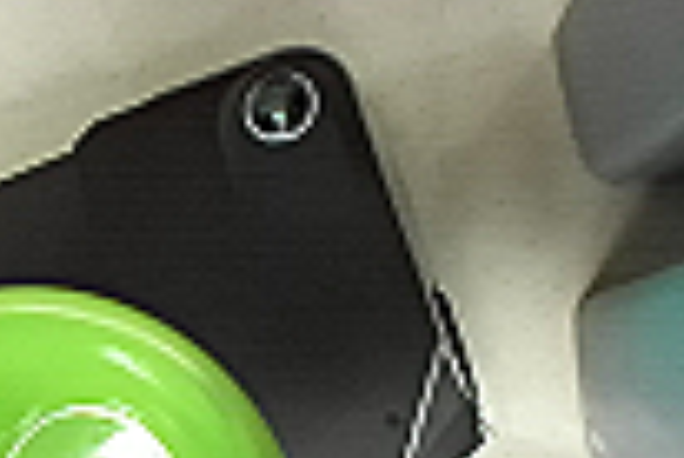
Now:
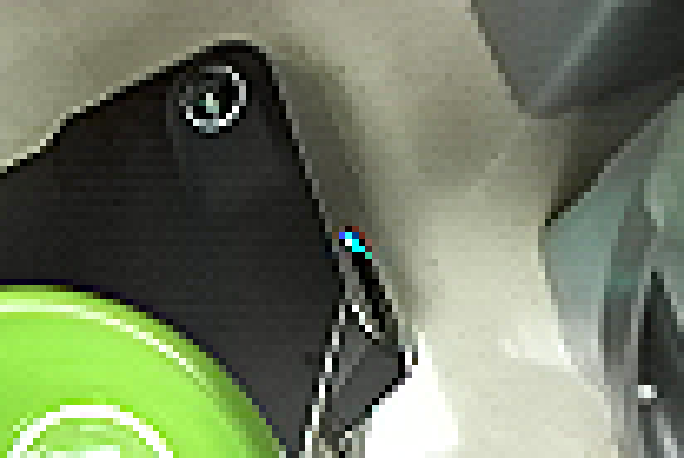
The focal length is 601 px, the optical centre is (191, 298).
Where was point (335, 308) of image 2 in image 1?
[428, 359]
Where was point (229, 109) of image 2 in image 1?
[299, 121]
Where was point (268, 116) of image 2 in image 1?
[345, 133]
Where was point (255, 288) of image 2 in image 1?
[324, 329]
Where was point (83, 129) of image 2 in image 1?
[116, 133]
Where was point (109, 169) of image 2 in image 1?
[146, 180]
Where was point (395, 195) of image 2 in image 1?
[436, 241]
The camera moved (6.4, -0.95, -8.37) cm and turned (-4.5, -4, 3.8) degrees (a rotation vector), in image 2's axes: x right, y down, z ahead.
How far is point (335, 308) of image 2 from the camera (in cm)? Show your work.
Same point in image 1: (428, 359)
Lens distortion: small
With the camera's turn undone = (428, 359) rotated by (4.5, 4, -3.8) degrees = (479, 295)
Parallax in x = 479 - 335 = 144 px
Pixels from centre = 479 - 191 = 288 px
Depth = (focal length * move right - pixels from centre * move ahead) / parallax = (601 * 6.4 - 288 * (-8.37)) / 144 = (3846.4 - (-2410.56)) / 144 = 6256.96 / 144 = 43.5 cm
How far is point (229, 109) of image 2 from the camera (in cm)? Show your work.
Same point in image 1: (299, 121)
Lens distortion: small
With the camera's turn undone = (299, 121) rotated by (4.5, 4, -3.8) degrees = (332, 57)
Parallax in x = 332 - 229 = 103 px
Pixels from centre = 332 - 191 = 141 px
Depth = (focal length * move right - pixels from centre * move ahead) / parallax = (601 * 6.4 - 141 * (-8.37)) / 103 = (3846.4 - (-1180.17)) / 103 = 5026.57 / 103 = 48.8 cm
